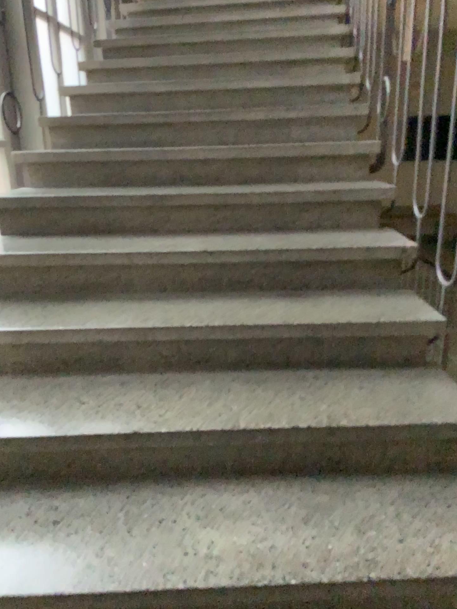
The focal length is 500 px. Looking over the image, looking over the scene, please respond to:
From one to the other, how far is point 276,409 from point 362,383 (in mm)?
288

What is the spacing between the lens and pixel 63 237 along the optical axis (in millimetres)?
1945

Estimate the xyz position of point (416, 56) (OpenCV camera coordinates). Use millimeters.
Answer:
(614, -808, 1615)

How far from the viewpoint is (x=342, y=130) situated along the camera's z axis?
231 centimetres

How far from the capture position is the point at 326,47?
2.97 metres

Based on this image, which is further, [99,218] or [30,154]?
[30,154]

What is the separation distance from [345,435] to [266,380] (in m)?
0.29

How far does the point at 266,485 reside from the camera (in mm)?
1254

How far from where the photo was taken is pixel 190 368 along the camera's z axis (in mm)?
1518

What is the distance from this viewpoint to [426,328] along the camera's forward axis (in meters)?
1.47

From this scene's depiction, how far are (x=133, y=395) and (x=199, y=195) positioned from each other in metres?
0.92

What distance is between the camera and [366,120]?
2.30 metres

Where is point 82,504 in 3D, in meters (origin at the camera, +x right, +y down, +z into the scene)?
(-0.35, 0.48, 1.20)

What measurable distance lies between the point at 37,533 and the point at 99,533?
0.14 meters

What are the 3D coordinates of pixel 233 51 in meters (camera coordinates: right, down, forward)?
(0.03, -1.55, 3.03)

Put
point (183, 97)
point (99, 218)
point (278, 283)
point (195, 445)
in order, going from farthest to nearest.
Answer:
point (183, 97), point (99, 218), point (278, 283), point (195, 445)

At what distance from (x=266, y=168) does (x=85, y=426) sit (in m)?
1.40

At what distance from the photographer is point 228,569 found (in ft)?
3.31

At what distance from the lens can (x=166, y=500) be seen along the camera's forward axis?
1.21 meters

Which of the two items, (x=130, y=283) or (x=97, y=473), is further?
(x=130, y=283)

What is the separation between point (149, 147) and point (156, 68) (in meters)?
0.84

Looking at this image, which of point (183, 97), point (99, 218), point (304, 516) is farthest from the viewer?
point (183, 97)

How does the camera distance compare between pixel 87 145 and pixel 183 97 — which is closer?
pixel 87 145
